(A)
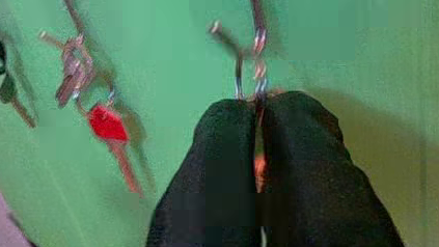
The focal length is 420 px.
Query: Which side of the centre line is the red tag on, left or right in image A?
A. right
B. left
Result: B. left
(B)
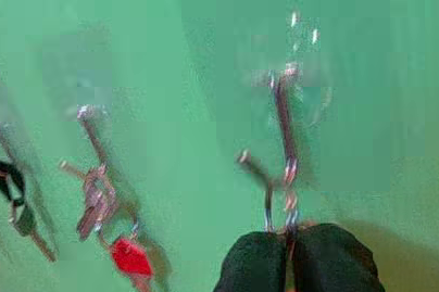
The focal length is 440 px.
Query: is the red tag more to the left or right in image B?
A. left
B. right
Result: A. left
